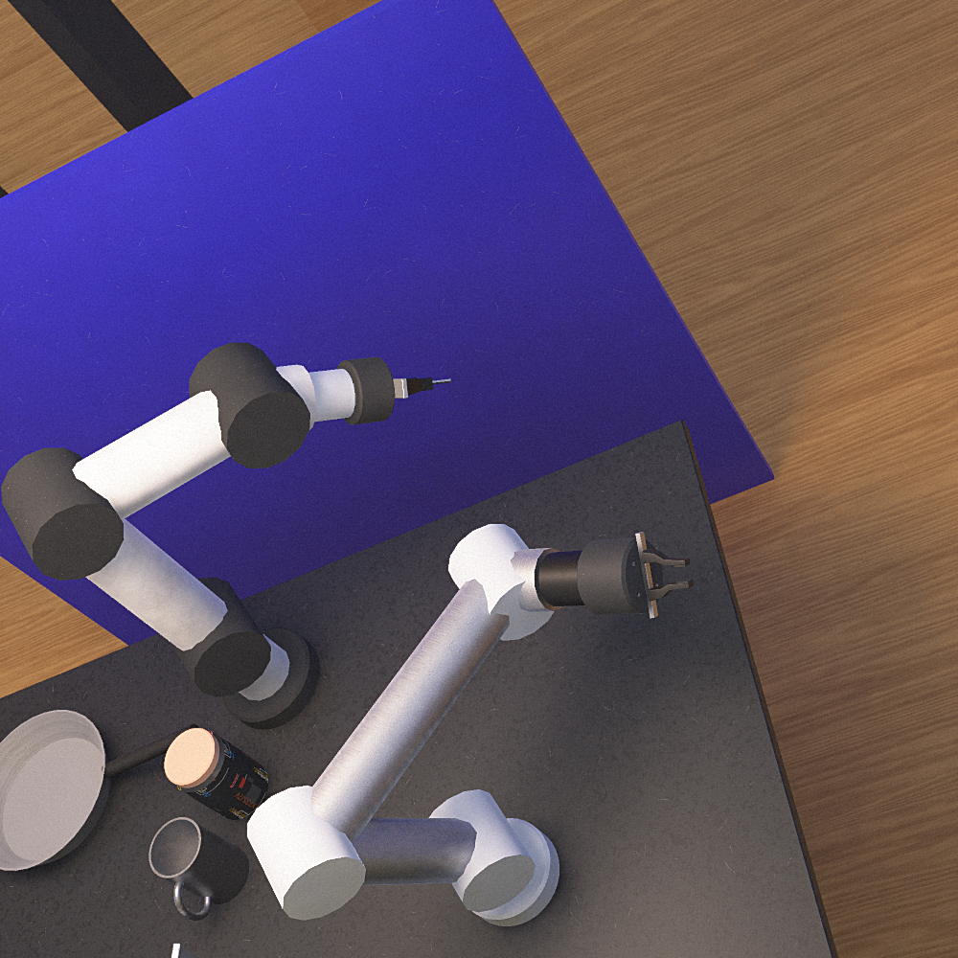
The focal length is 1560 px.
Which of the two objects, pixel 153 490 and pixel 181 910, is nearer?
pixel 153 490

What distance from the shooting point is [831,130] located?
312.9 centimetres

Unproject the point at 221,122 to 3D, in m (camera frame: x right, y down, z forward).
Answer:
(-0.327, -0.454, 1.991)

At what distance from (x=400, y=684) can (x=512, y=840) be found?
22.6cm

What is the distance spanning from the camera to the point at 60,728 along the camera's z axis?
2.305 m

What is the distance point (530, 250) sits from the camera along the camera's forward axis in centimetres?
224.3

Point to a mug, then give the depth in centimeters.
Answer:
[208, 869], 198.0 centimeters

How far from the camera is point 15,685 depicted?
3.364 m

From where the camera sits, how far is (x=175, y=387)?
2.369 meters

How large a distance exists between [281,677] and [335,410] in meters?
0.421

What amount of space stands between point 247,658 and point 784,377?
126.6 centimetres

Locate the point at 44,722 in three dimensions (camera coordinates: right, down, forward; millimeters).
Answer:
(-640, 359, 2306)

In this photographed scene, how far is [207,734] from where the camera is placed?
6.645ft

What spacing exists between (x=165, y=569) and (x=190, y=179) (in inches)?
20.52

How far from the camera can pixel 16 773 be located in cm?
231.8

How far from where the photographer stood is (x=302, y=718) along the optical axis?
2.137 meters

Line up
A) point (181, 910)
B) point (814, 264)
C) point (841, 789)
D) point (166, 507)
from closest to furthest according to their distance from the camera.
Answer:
point (181, 910) < point (841, 789) < point (166, 507) < point (814, 264)

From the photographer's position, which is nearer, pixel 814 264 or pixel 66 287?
pixel 66 287
